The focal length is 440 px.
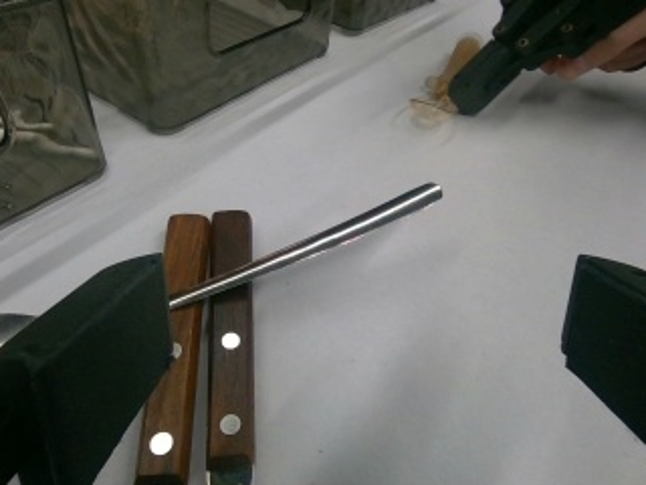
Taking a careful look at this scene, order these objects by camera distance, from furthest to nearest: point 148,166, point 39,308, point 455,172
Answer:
point 455,172
point 148,166
point 39,308

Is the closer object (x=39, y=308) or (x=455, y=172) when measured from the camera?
(x=39, y=308)

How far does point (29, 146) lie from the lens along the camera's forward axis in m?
0.16

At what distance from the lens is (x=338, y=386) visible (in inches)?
5.87

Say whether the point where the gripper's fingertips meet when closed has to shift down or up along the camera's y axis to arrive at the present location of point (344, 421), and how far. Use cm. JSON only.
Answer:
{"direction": "down", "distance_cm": 5.0}

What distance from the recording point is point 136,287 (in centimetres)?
7.6

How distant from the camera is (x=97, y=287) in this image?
0.243 feet

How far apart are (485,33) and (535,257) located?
25.5 cm

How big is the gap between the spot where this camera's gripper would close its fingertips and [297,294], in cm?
6.3

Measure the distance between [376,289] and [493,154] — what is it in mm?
129

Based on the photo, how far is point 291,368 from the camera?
15.1cm

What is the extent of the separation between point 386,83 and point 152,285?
0.818 ft

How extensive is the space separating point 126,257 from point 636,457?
19.8 cm

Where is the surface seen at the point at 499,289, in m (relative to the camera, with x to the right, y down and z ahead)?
(0.076, 0.020, 0.187)

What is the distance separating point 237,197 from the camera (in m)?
0.20

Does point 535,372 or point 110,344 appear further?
point 535,372

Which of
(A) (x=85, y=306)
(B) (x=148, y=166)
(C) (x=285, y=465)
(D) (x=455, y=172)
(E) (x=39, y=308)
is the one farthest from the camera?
(D) (x=455, y=172)

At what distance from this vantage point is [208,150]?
222 millimetres

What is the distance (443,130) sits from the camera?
0.26m

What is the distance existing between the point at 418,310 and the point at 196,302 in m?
0.09

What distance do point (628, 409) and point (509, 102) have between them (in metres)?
0.27

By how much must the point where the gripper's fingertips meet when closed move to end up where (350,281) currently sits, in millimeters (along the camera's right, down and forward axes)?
(0, 9, 66)

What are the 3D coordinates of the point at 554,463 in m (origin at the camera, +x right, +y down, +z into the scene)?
(0.075, 0.072, 0.141)

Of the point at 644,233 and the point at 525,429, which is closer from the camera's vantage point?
the point at 525,429

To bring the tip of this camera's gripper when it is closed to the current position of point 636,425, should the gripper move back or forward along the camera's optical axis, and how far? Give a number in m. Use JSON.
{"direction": "back", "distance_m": 0.044}

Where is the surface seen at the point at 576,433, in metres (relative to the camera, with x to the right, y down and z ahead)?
(0.087, 0.066, 0.149)

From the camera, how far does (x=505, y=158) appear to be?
252 millimetres
